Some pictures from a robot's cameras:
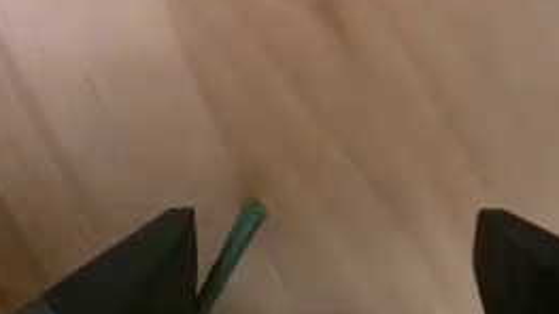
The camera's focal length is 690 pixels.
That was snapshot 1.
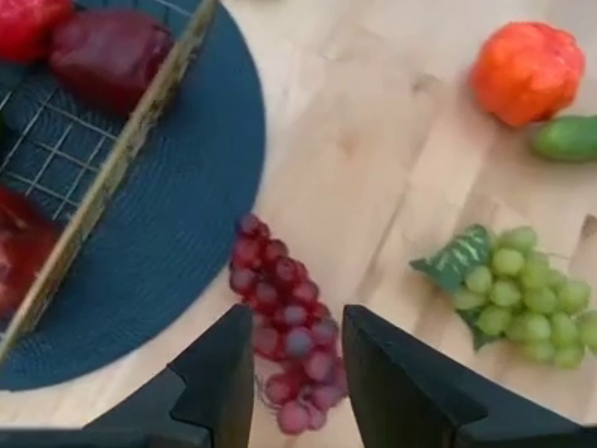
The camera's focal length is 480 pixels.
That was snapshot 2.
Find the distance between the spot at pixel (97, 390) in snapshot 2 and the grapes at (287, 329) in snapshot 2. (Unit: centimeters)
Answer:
roughly 13.0 cm
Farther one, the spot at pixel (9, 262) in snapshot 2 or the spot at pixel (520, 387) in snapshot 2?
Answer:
The spot at pixel (520, 387) in snapshot 2 is more distant.
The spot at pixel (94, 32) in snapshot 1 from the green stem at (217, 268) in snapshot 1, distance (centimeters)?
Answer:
Straight line: 4.4 cm.
